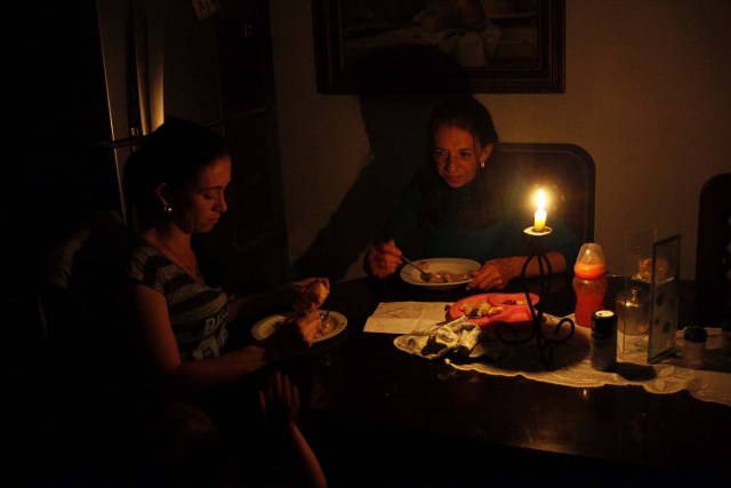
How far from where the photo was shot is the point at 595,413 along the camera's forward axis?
1.59 m

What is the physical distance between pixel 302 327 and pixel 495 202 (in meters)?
1.12

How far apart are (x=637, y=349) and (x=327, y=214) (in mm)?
2164

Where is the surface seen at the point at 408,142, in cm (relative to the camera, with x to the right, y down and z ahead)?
(19, -44, 354)

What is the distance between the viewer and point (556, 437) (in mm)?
1509

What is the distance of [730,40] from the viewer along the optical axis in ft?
9.68

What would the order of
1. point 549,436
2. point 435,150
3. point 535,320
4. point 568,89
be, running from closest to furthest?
point 549,436 → point 535,320 → point 435,150 → point 568,89

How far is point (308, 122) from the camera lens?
3715mm

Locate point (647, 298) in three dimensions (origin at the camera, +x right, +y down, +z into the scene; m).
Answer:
(0.66, 0.13, 1.92)

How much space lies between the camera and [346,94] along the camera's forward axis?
3600mm

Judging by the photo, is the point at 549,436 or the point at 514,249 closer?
the point at 549,436

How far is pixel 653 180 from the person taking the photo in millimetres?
3197

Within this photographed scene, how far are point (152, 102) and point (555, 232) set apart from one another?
136 centimetres

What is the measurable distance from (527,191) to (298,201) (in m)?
1.38

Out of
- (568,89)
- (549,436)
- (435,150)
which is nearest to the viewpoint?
(549,436)

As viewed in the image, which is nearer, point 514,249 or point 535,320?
point 535,320

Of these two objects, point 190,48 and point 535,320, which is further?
point 190,48

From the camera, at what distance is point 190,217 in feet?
6.46

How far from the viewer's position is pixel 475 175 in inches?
109

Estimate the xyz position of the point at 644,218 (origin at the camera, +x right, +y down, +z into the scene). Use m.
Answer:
(1.11, -0.10, 3.26)

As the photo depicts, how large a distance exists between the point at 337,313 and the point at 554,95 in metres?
1.60

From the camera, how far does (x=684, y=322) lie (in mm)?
1990

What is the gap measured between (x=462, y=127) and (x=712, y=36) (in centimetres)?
107
